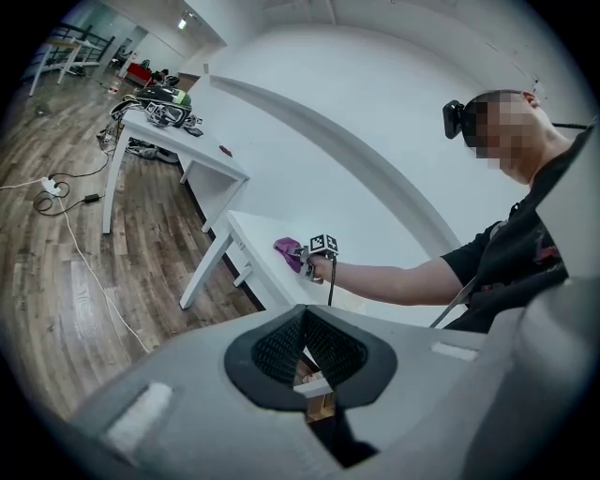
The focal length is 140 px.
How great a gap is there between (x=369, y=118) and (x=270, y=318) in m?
1.12

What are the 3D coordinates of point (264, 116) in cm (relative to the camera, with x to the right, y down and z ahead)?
(-36.8, -115.6, 111.2)

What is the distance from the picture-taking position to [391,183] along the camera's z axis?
81.6 cm

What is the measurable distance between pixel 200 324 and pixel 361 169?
146.1cm

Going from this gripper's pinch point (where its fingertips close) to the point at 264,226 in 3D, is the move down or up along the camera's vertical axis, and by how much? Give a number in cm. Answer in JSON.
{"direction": "up", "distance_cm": 9.6}

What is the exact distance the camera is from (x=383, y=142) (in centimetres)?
69.2

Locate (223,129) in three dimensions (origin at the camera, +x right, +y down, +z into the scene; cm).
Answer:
(-91.0, -122.0, 128.0)

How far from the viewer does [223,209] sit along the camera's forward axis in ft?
4.09

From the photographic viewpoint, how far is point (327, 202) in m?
0.95

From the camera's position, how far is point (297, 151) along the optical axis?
1.01m

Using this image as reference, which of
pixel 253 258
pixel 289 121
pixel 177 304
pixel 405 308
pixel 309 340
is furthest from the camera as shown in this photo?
pixel 289 121

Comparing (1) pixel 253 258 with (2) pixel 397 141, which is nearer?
(1) pixel 253 258

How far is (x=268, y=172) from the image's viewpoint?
1090mm

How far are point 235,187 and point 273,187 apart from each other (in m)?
0.37

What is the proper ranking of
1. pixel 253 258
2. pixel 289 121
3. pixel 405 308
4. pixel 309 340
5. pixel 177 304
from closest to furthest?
pixel 309 340, pixel 253 258, pixel 177 304, pixel 405 308, pixel 289 121

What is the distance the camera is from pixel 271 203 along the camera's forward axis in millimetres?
1082

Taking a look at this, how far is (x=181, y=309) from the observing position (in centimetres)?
65.6

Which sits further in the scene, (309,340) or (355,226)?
(355,226)

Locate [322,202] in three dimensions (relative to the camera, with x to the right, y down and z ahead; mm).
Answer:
(139, -234, 961)

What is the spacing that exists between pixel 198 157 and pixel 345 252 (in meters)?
1.14

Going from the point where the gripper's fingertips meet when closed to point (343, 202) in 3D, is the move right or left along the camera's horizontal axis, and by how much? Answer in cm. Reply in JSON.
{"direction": "right", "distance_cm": 26.5}

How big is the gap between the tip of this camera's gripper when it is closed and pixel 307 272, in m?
0.36

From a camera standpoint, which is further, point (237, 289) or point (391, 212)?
point (237, 289)

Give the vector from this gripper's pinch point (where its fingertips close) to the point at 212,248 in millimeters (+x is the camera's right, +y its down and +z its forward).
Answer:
(-392, 2, 432)

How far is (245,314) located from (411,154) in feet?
5.23

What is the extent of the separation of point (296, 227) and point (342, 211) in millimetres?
341

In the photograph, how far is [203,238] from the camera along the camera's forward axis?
1.22 m
